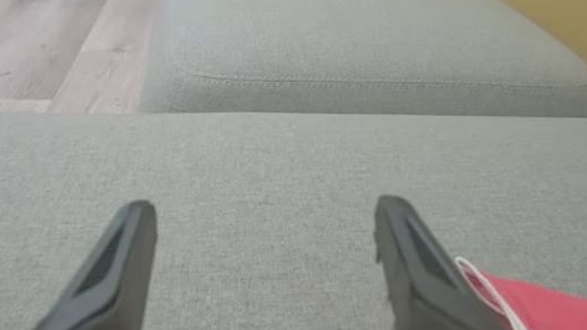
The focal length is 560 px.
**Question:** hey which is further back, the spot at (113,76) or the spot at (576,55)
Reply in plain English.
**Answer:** Out of the spot at (113,76) and the spot at (576,55), the one further from the camera is the spot at (113,76).

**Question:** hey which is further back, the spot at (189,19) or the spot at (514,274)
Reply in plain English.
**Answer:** Out of the spot at (189,19) and the spot at (514,274), the one further from the camera is the spot at (189,19).

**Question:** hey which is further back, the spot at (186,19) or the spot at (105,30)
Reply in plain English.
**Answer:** Out of the spot at (186,19) and the spot at (105,30), the one further from the camera is the spot at (105,30).

